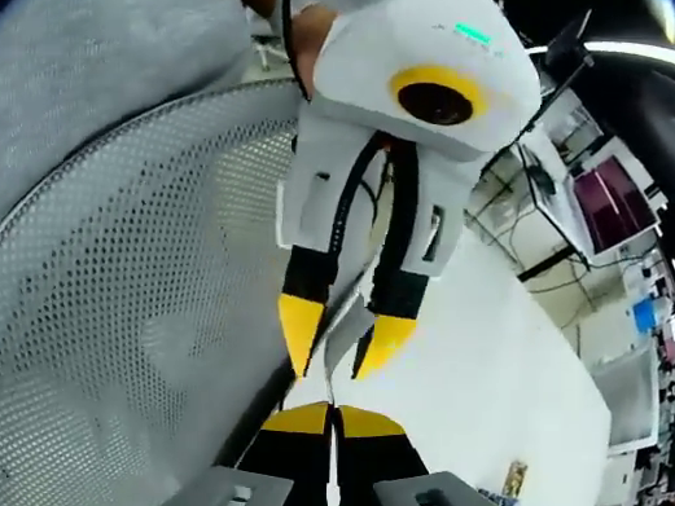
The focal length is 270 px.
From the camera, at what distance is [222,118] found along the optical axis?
0.369ft

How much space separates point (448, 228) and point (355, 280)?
0.228 metres

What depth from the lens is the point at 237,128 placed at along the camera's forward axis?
0.124 meters

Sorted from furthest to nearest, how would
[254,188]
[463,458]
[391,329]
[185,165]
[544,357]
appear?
[544,357] > [463,458] > [254,188] > [391,329] > [185,165]

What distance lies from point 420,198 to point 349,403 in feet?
0.731

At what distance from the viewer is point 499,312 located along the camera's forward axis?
40.8 cm

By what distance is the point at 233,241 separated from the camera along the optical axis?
16.1 centimetres

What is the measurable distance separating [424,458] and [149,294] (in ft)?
1.051

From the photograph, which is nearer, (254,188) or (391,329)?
(391,329)

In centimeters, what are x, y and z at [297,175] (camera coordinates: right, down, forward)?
(-1.7, -3.3, 11.1)

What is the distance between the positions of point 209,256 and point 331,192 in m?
0.083

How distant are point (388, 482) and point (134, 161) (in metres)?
0.138

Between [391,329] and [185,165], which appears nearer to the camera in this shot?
[185,165]

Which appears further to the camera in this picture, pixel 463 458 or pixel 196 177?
pixel 463 458

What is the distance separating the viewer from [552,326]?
18.75 inches

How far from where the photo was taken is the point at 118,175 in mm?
79

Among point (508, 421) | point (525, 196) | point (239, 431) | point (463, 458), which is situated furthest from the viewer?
point (525, 196)

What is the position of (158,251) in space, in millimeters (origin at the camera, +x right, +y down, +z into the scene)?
(-87, -2, 113)

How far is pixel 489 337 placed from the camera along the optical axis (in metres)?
0.371

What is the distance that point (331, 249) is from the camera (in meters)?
0.119

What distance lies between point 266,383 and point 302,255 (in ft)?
0.645

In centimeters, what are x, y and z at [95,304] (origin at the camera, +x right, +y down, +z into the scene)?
(-11.0, 2.0, 8.7)

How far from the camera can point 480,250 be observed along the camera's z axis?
469mm
